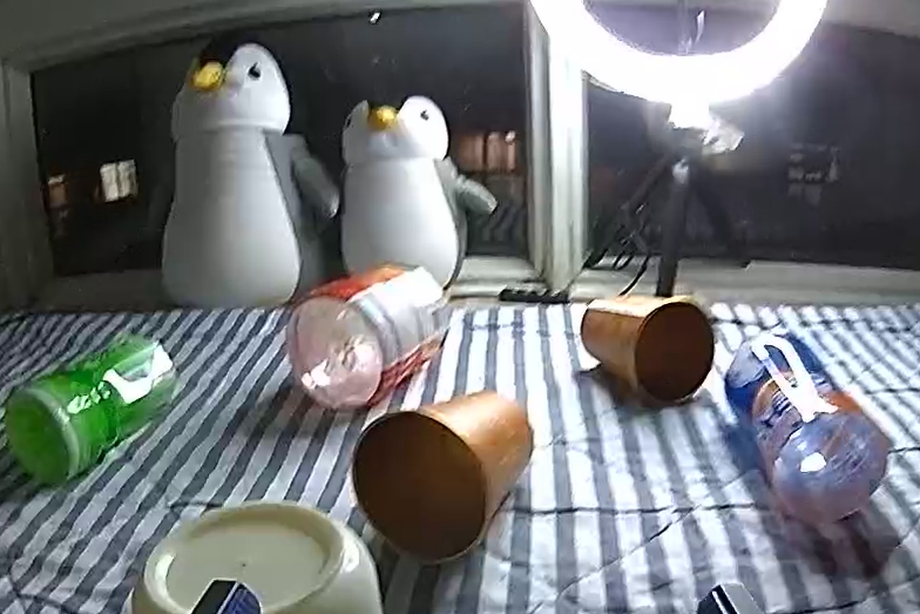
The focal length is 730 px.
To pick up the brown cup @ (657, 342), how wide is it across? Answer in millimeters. 91 mm.
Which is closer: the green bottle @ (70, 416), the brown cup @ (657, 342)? The green bottle.
